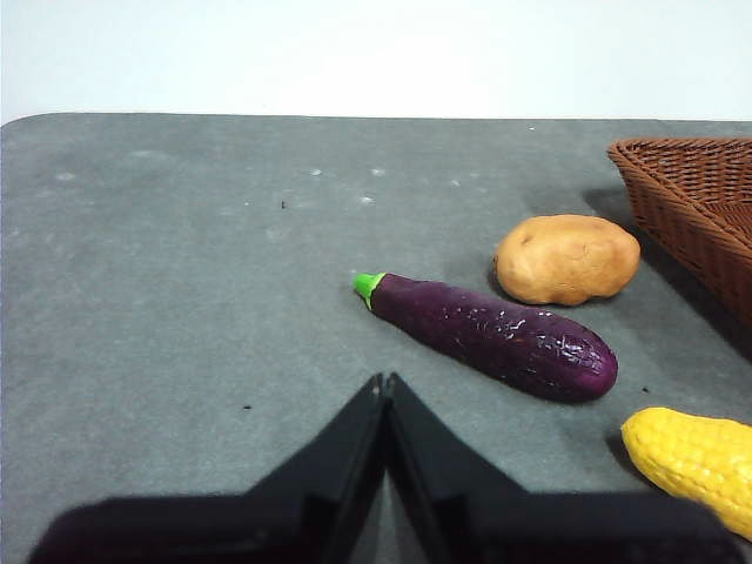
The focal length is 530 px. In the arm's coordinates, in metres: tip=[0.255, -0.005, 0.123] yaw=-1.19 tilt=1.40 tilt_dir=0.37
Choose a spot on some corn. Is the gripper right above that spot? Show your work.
Corn: at (696, 457)
Going straight down, the gripper lands: below the picture
Gap right in the picture ≈ 0.133 m
Gap up in the picture ≈ 0.055 m
Picture right, in the arm's axes = (cos(yaw), sin(yaw)) = (cos(-1.19), sin(-1.19)) = (0.372, -0.928)
Picture up, in the arm's axes = (-sin(yaw), cos(yaw)) = (0.928, 0.372)
Move = gap right × picture right + gap up × picture up = 0.133 × (0.372, -0.928) + 0.055 × (0.928, 0.372) = (0.101, -0.103) m
Goal = tip + move = (0.255, -0.005) + (0.101, -0.103) = (0.356, -0.108) m
Distance to move = √(0.101² + (-0.103)²) = 0.144 m
Lined up (within 0.02 m)? 0.144 ≥ 0.02, so no
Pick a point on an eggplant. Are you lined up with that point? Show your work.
Eggplant: at (538, 351)
Going straight down, the gripper lands: below the picture
Gap right in the picture ≈ 0.084 m
Gap up in the picture ≈ 0.120 m
Picture right, in the arm's axes = (cos(yaw), sin(yaw)) = (cos(-1.19), sin(-1.19)) = (0.372, -0.928)
Picture up, in the arm's axes = (-sin(yaw), cos(yaw)) = (0.928, 0.372)
Move = gap right × picture right + gap up × picture up = 0.084 × (0.372, -0.928) + 0.120 × (0.928, 0.372) = (0.143, -0.033) m
Goal = tip + move = (0.255, -0.005) + (0.143, -0.033) = (0.398, -0.038) m
Distance to move = √(0.143² + (-0.033)²) = 0.147 m
Lined up (within 0.02 m)? 0.147 ≥ 0.02, so no
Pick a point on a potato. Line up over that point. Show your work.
Potato: at (568, 259)
Going straight down, the gripper lands: below the picture
Gap right in the picture ≈ 0.121 m
Gap up in the picture ≈ 0.203 m
Picture right, in the arm's axes = (cos(yaw), sin(yaw)) = (cos(-1.19), sin(-1.19)) = (0.372, -0.928)
Picture up, in the arm's axes = (-sin(yaw), cos(yaw)) = (0.928, 0.372)
Move = gap right × picture right + gap up × picture up = 0.121 × (0.372, -0.928) + 0.203 × (0.928, 0.372) = (0.233, -0.037) m
Goal = tip + move = (0.255, -0.005) + (0.233, -0.037) = (0.488, -0.042) m
Distance to move = √(0.233² + (-0.037)²) = 0.236 m
Lined up before the move (within 0.02 m)? 0.236 ≥ 0.02, so no
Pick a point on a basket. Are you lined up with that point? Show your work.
Basket: at (683, 196)
Going straight down, the gripper lands: below the picture
Gap right in the picture ≈ 0.214 m
Gap up in the picture ≈ 0.257 m
Picture right, in the arm's axes = (cos(yaw), sin(yaw)) = (cos(-1.19), sin(-1.19)) = (0.372, -0.928)
Picture up, in the arm's axes = (-sin(yaw), cos(yaw)) = (0.928, 0.372)
Move = gap right × picture right + gap up × picture up = 0.214 × (0.372, -0.928) + 0.257 × (0.928, 0.372) = (0.318, -0.103) m
Goal = tip + move = (0.255, -0.005) + (0.318, -0.103) = (0.573, -0.108) m
Distance to move = √(0.318² + (-0.103)²) = 0.334 m
Lined up (within 0.02 m)? 0.334 ≥ 0.02, so no
